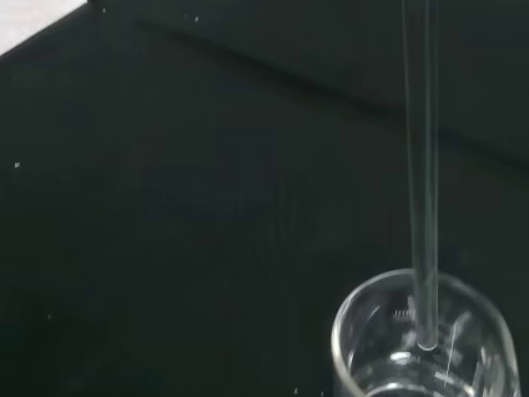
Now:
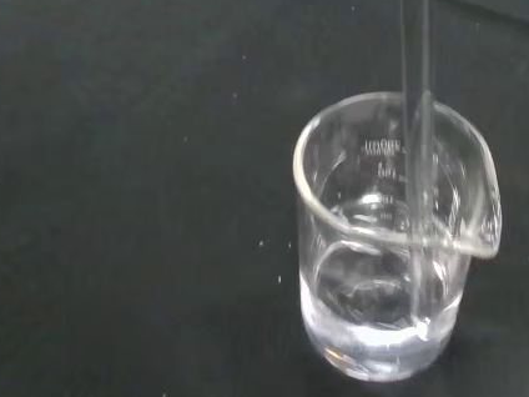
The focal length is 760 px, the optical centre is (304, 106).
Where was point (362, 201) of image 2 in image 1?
[392, 358]
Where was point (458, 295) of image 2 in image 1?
out of view
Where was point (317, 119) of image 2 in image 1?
[353, 295]
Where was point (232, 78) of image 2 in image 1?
[269, 218]
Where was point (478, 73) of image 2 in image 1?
[498, 218]
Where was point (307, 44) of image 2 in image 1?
[339, 185]
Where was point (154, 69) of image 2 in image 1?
[197, 207]
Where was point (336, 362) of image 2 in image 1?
out of view
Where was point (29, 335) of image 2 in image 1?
out of view
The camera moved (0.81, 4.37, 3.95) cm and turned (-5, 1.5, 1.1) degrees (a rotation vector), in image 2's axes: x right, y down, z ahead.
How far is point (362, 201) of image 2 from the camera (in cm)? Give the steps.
Same point in image 1: (392, 358)
Lens distortion: small
Without the rotation = (392, 358) rotated by (5, -1.5, -1.1) degrees = (374, 284)
Disparity in y = 284 - 201 = 83 px
Pixels from centre = 284 - 106 = 178 px
Depth = (focal length * move down - pixels from centre * move ahead) / disparity = (760 * 4.37 - 178 * 3.95) / 83 = (3321.2 - 703.1) / 83 = 2618.1 / 83 = 31.5 cm
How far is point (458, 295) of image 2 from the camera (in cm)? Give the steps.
Same point in image 1: out of view, so can't triangulate
Depth by eye: about 29.2 cm
